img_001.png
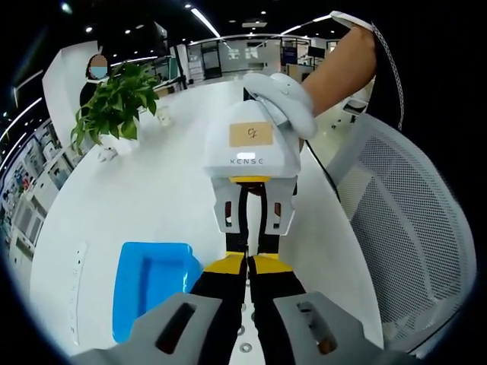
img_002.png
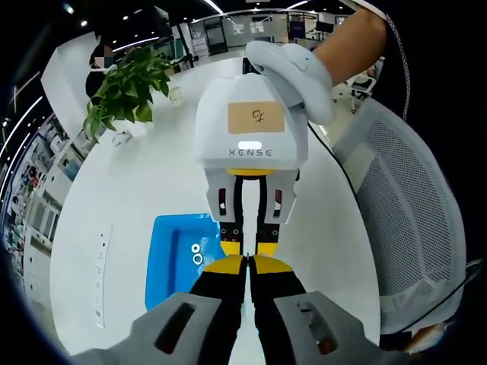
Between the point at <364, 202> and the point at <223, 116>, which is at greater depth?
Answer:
The point at <364, 202>.
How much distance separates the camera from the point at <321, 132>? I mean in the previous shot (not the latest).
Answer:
194.1 cm.
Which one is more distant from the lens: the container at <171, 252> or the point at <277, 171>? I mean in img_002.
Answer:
The container at <171, 252>.
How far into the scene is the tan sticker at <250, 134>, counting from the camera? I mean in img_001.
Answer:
8.9 cm.
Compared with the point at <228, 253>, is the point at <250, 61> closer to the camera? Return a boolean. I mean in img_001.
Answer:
False
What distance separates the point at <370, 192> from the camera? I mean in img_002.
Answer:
26.8 cm.
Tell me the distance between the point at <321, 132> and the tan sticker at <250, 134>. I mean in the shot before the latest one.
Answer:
221.6 cm.
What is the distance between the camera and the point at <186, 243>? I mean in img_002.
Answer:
25.8 cm.
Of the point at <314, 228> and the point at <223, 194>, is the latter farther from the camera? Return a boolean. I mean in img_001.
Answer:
False
